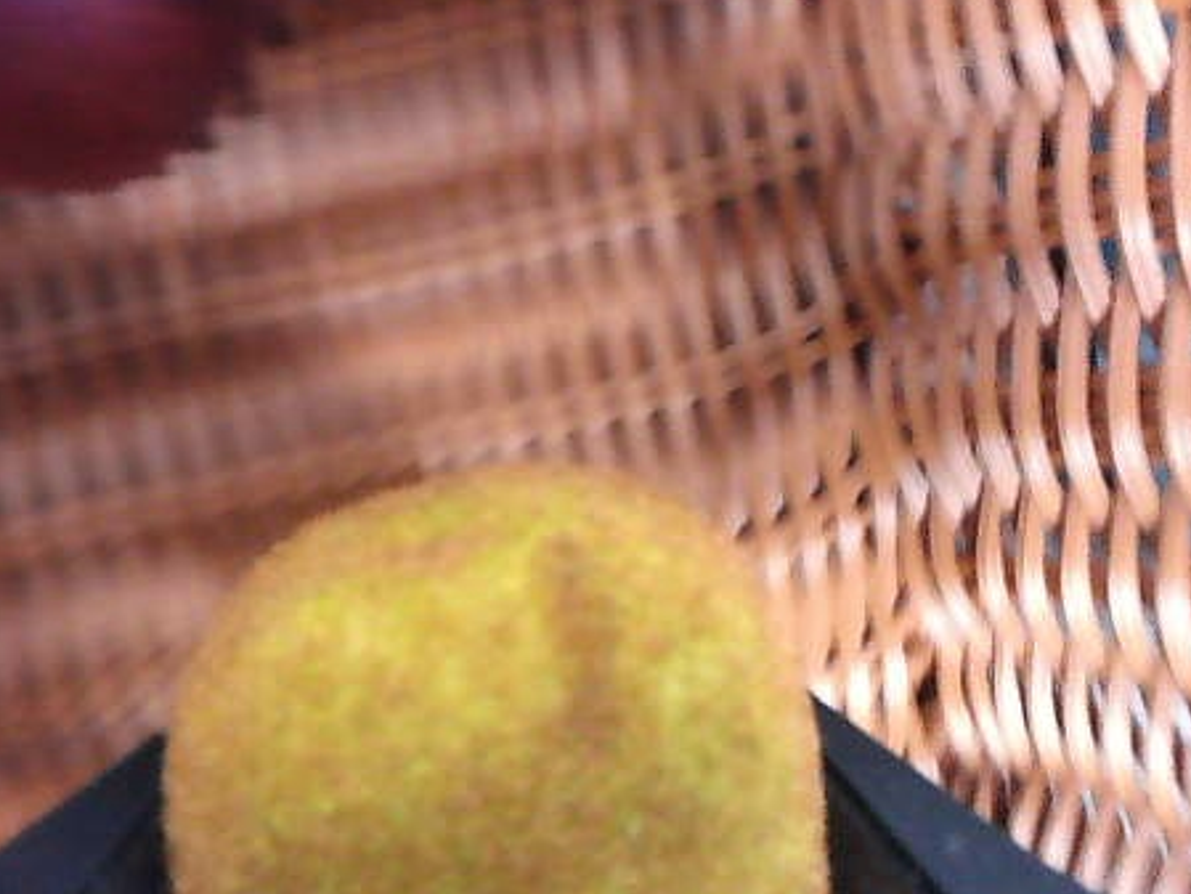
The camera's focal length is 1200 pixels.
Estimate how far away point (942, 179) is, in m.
0.126
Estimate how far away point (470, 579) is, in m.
0.086
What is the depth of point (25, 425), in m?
0.137
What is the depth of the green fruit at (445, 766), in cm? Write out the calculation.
Real span ≈ 4.8 cm
Edge pixels: (168, 766), (815, 766)
Span in pixels = 815 − 168 = 647 px
Distance = focal length × real span ÷ span in pixels = 1200 × 4.8 ÷ 647 = 8.9 cm
